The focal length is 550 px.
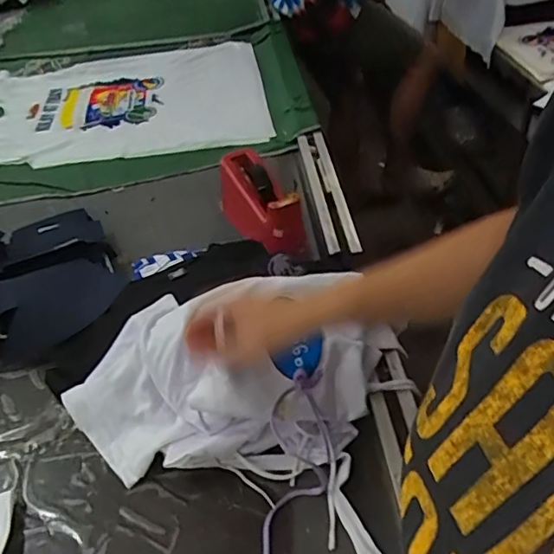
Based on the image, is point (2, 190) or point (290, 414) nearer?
point (290, 414)

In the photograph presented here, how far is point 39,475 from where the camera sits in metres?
0.619

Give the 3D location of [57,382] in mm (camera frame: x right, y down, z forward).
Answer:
(-276, 132, 687)

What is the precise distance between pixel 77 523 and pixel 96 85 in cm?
124.2

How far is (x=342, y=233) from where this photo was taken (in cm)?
93.1

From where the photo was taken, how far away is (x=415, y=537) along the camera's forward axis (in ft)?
0.994

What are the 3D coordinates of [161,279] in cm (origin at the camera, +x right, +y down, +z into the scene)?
(-16.9, 0.3, 80.1)

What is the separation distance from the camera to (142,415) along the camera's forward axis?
0.634m

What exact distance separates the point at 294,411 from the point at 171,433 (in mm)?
142

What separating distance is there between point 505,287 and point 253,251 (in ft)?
1.832

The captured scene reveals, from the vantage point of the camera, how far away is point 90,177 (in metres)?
1.090

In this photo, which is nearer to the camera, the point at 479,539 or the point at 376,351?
the point at 479,539

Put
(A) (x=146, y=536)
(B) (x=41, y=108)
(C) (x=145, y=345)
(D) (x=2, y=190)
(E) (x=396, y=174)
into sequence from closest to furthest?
(A) (x=146, y=536) → (C) (x=145, y=345) → (D) (x=2, y=190) → (B) (x=41, y=108) → (E) (x=396, y=174)

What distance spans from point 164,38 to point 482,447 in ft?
5.109

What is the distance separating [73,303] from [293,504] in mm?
417

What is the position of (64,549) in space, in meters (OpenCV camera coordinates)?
(-0.218, 0.279, 0.560)

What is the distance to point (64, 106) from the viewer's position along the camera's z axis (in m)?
1.380

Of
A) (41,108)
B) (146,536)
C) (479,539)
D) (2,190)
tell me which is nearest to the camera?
(479,539)

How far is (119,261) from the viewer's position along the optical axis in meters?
0.874

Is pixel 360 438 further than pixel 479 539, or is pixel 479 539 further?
pixel 360 438

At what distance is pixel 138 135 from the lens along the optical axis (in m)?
1.301

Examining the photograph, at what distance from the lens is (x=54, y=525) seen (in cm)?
57.8

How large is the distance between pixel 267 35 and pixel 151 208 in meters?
0.907
